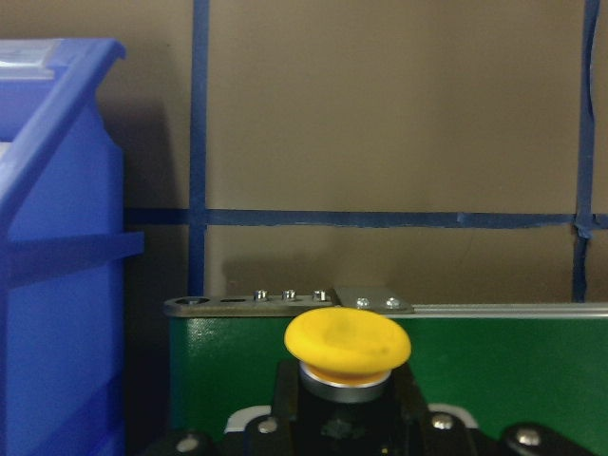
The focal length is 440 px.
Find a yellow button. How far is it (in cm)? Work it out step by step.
Location: (353, 344)
Edges: (285, 337), (409, 353)
Span in pixels = √((409 − 285)² + (353 − 337)²) = 125 px
Actual span ≈ 4.1 cm
Depth = focal length × actual span / span in pixels = 440 × 4.1 / 125 = 14.4 cm
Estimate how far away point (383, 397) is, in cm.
14.1
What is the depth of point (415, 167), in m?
0.278
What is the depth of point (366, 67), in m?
0.276
